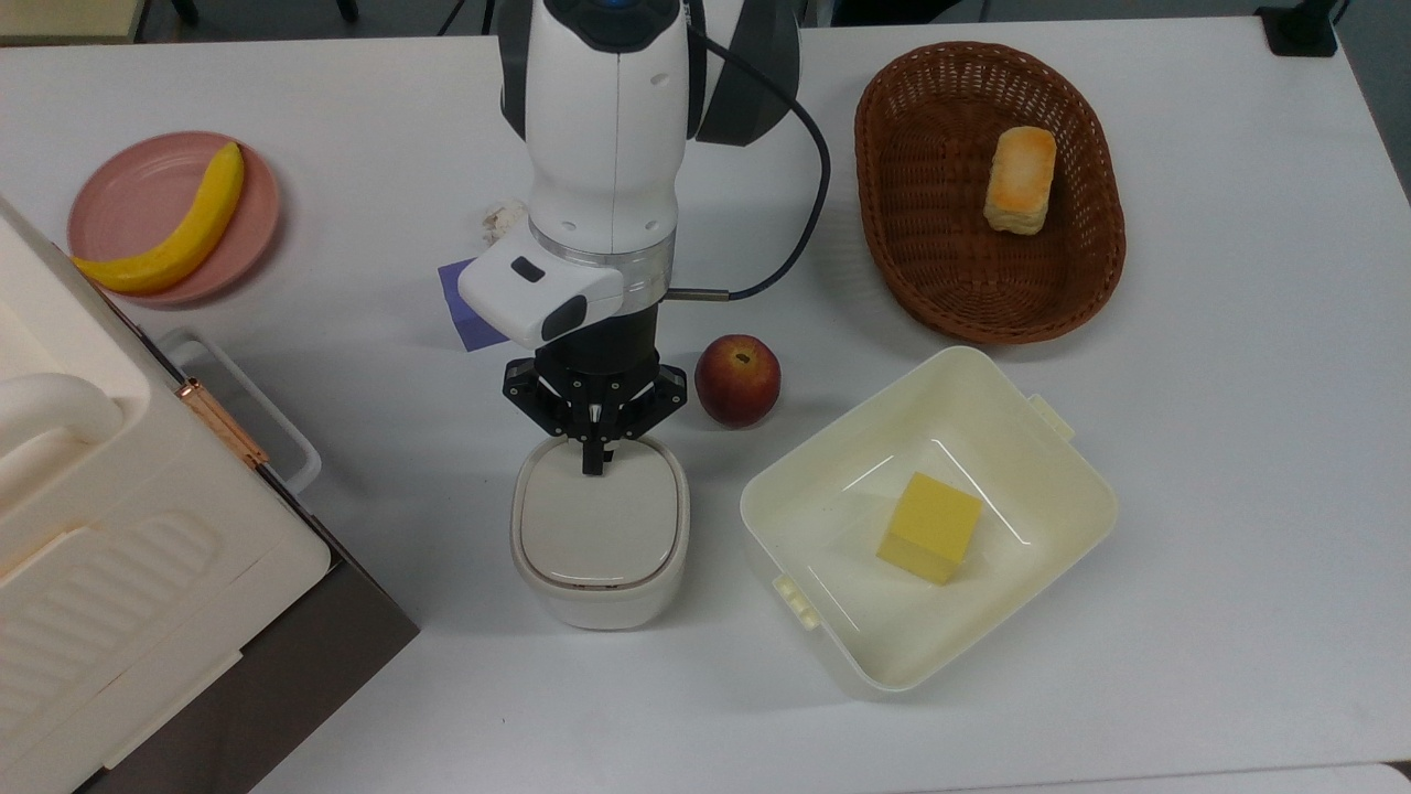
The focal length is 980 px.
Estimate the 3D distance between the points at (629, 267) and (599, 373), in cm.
8.9
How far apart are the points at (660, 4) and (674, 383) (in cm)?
26.5
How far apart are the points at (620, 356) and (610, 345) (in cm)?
1.2
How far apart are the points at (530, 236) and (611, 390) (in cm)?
13.2
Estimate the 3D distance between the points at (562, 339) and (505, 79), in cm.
15.4
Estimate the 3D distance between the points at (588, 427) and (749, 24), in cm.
28.7
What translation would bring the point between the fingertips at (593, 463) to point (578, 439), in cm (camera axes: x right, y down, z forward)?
-0.7, -2.0, -3.9
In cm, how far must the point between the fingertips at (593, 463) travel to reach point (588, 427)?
5.5
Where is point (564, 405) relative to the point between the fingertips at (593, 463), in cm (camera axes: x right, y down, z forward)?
-1.7, -4.4, -3.5
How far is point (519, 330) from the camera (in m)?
0.54
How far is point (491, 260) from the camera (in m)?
0.56
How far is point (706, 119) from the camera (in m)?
0.59
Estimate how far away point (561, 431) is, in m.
0.69
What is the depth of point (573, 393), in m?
0.65
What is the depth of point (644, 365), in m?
0.65
